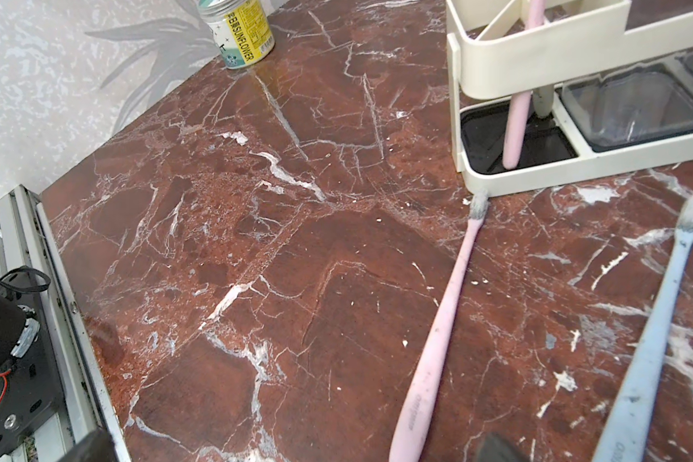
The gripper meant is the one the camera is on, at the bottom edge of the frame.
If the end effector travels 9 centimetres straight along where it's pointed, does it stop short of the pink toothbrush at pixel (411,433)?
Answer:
no
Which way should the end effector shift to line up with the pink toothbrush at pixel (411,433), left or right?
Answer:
right
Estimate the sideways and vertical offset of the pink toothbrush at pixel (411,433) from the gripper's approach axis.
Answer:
6.3 centimetres right, 9.4 centimetres down
